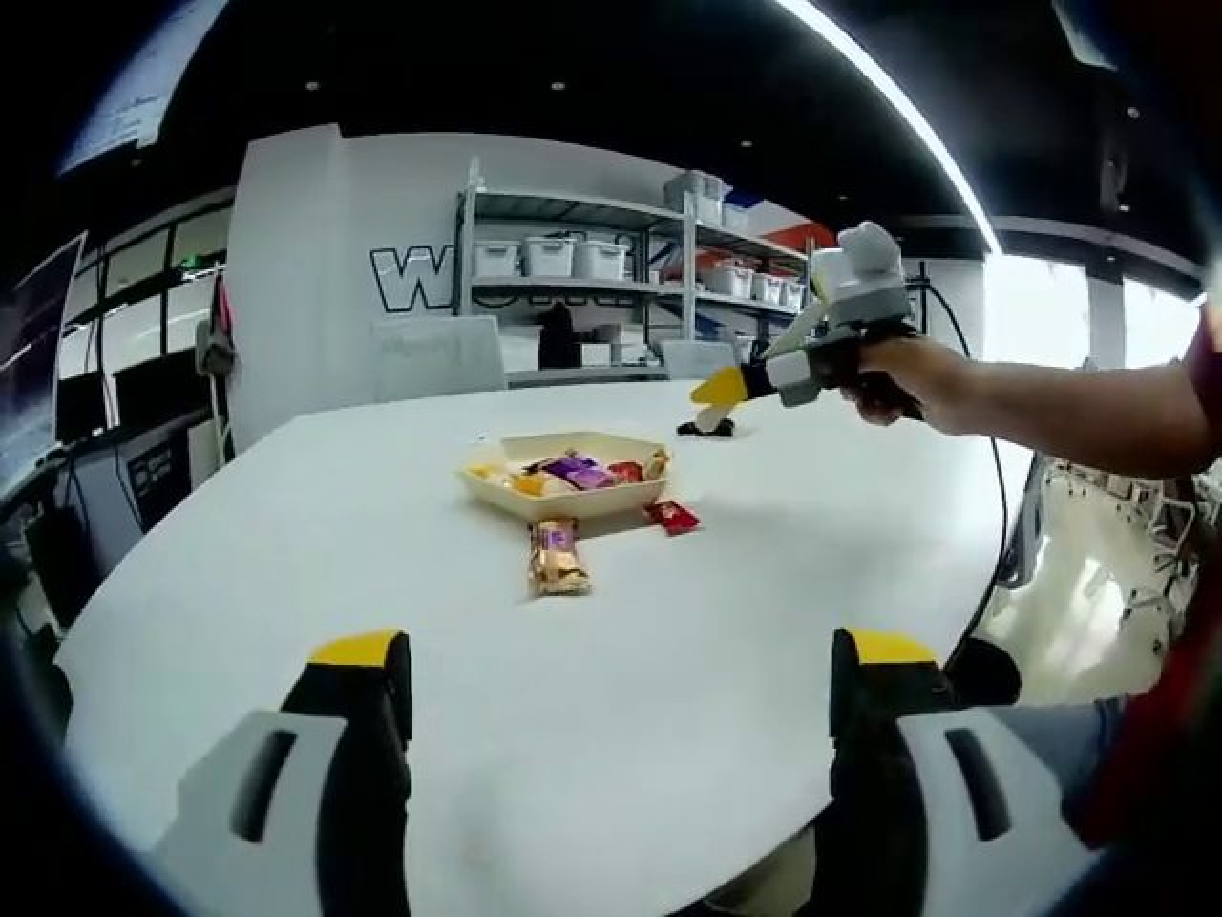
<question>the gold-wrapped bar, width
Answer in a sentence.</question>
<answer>The width across the gold-wrapped bar works out to 3 cm.</answer>
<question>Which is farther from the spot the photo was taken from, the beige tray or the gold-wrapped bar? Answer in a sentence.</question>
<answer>Given the beige tray and the gold-wrapped bar, the farther one from the lens is the beige tray.</answer>
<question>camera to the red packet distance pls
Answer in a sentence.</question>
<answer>In camera coordinates, the red packet has a depth of 33 cm.</answer>
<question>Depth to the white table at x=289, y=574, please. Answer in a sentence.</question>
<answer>The white table lies at roughly 22 cm from the camera.</answer>
